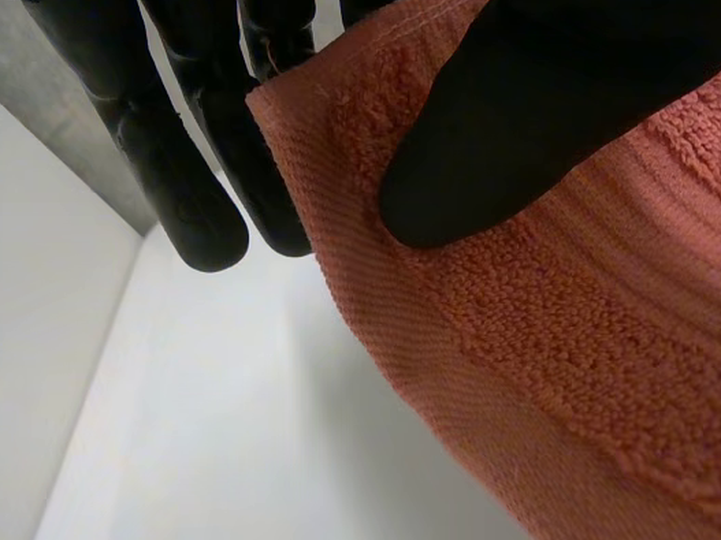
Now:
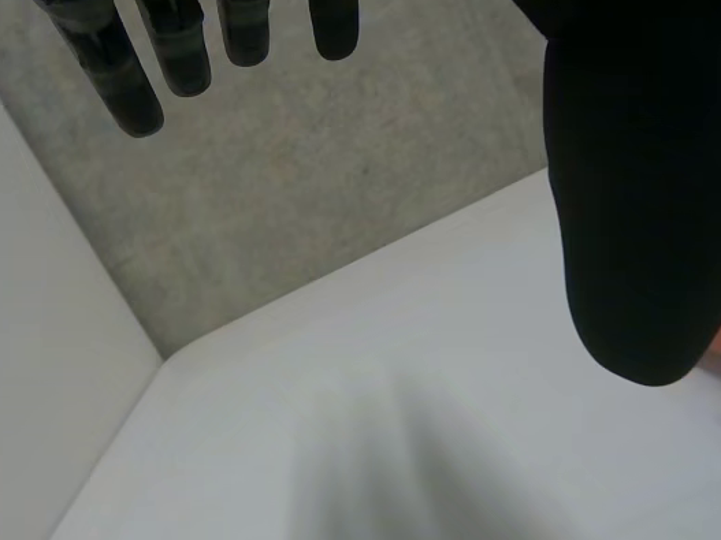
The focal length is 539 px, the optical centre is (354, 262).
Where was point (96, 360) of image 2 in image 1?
[61, 247]
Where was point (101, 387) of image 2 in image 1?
[77, 277]
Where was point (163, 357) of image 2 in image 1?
[141, 235]
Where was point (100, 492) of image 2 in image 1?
[110, 396]
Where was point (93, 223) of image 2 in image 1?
[6, 84]
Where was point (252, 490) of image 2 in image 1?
[308, 357]
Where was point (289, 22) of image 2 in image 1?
out of view
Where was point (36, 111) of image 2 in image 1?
out of view
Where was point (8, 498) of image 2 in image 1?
out of view
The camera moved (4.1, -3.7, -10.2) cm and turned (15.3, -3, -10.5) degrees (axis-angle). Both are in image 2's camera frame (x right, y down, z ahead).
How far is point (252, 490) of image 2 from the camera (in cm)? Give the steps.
In image 1: (308, 357)
Lens distortion: small
Corrected for the turn = (308, 357) rotated by (-15.3, 3, 10.5) degrees = (302, 507)
Parallax in x = 302 − 252 = 50 px
Pixels from centre = 302 − 354 = -52 px
Depth = (focal length × move right − pixels from centre × move ahead) / parallax = (539 × 4.1 − (-52) × (-10.2)) / 50 = (2209.9 − 530.4) / 50 = 1679.5 / 50 = 33.6 cm
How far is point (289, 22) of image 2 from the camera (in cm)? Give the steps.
In image 1: out of view, so can't triangulate
Estimated depth ≈ 64.3 cm
